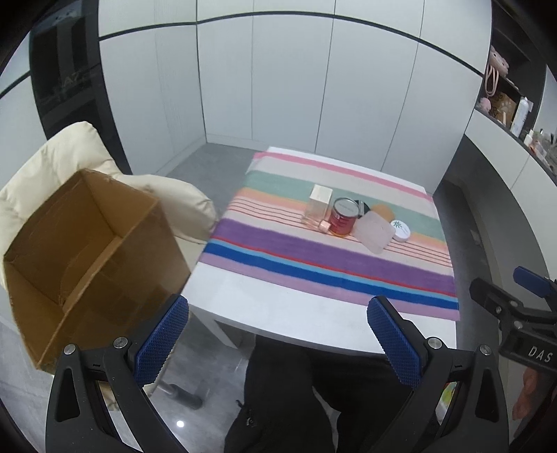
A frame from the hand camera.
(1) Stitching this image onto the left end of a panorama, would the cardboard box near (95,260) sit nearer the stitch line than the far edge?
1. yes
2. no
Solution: 2.
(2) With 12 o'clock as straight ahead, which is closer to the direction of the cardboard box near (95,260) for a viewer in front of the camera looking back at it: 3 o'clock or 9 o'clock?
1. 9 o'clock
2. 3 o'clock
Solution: 2.
